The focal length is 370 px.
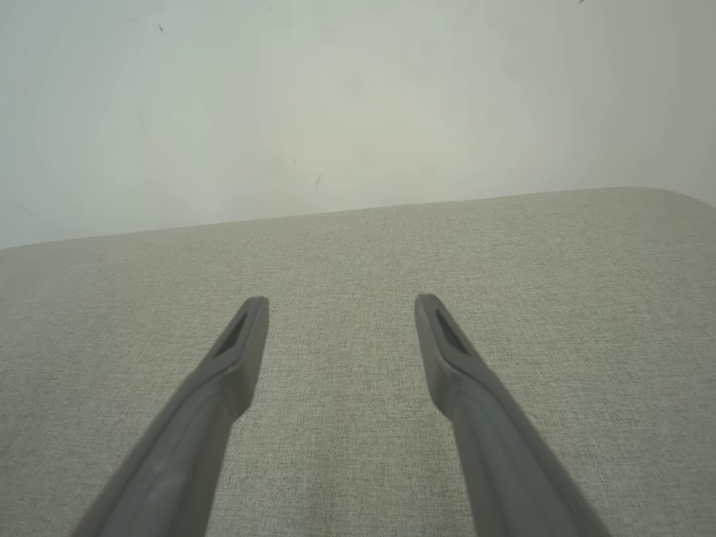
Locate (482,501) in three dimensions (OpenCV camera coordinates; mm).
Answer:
(22, 42, 61)

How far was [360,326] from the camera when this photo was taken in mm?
251

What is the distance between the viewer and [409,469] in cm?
16.7

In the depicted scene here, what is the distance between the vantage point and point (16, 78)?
0.58 metres

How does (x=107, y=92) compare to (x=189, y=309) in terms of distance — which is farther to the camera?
(x=107, y=92)

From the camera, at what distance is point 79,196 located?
0.67 m

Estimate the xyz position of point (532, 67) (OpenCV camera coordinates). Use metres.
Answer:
(0.243, -0.279, 0.520)

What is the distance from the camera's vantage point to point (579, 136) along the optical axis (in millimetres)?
552

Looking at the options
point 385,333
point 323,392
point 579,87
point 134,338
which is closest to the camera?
point 323,392

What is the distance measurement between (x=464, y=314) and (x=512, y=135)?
0.42 m

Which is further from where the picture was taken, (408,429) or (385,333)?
(385,333)

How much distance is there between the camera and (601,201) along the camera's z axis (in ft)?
1.31

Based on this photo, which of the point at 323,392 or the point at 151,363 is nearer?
the point at 323,392

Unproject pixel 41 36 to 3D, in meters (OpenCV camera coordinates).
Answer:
(-0.485, -0.357, 0.553)

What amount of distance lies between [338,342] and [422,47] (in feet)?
1.53

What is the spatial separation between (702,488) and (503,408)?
0.15 m

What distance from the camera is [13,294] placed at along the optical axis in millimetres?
362

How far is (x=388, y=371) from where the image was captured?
21.6 centimetres

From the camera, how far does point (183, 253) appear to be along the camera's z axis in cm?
39.6

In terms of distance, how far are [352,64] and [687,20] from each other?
17.61 inches

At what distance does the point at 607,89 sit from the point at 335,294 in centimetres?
51.7

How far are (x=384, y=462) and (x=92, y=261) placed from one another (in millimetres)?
413

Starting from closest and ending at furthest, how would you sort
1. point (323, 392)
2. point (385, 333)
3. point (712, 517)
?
point (712, 517), point (323, 392), point (385, 333)
